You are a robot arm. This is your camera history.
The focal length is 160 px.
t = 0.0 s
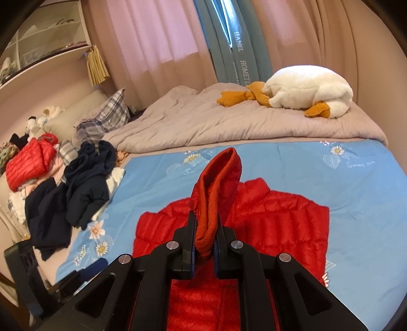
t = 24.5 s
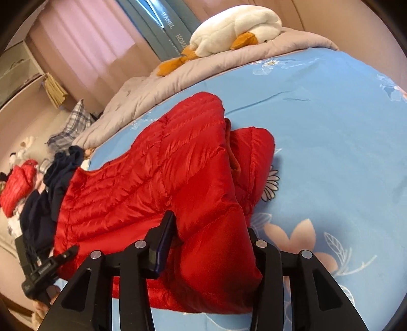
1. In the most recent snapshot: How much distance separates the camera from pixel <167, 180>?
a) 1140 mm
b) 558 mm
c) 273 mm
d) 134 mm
d
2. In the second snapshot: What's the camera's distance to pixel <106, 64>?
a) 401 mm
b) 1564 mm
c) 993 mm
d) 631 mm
c
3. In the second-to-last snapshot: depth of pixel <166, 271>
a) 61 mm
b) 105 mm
a
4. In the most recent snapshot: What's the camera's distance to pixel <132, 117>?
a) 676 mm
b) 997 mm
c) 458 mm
a
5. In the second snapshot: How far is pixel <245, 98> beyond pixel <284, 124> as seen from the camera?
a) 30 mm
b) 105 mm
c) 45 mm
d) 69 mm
b
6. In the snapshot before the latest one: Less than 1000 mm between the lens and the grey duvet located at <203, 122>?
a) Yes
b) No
a
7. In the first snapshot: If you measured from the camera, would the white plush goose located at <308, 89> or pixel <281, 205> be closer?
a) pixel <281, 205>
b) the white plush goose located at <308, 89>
a
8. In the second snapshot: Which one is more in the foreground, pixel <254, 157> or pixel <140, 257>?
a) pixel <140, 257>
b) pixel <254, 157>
a
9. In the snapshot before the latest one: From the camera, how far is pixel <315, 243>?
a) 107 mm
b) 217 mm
b
